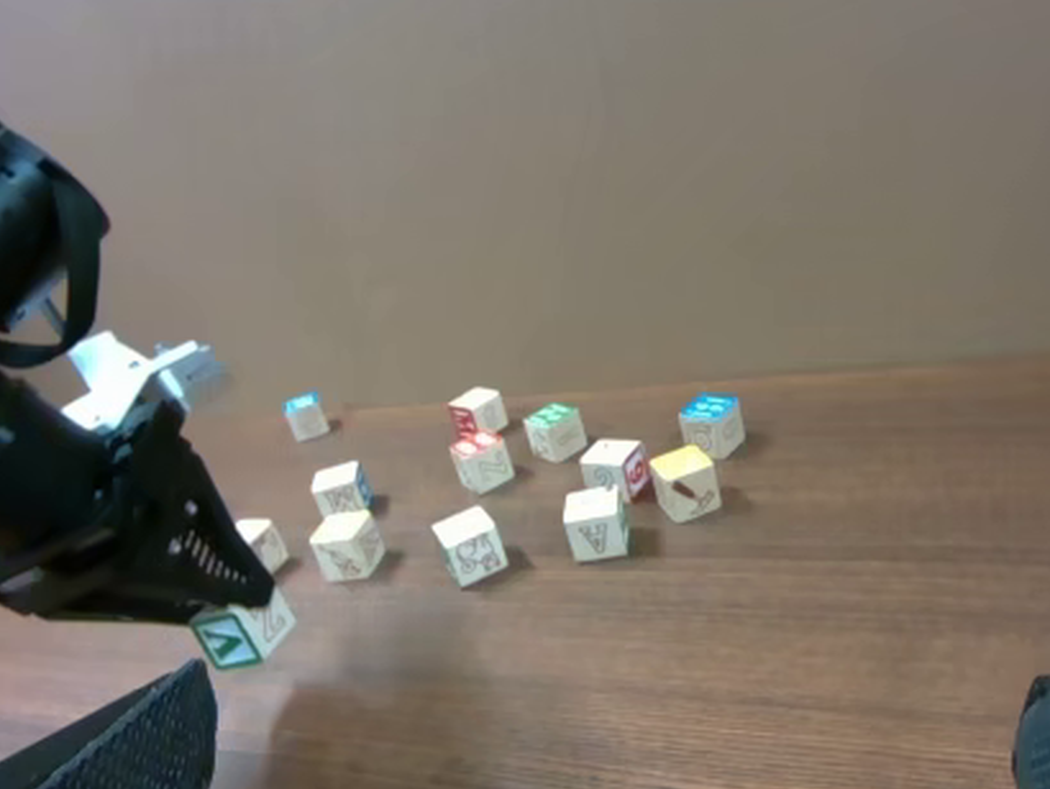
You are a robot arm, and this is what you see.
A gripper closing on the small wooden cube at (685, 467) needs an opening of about 3.6 cm.
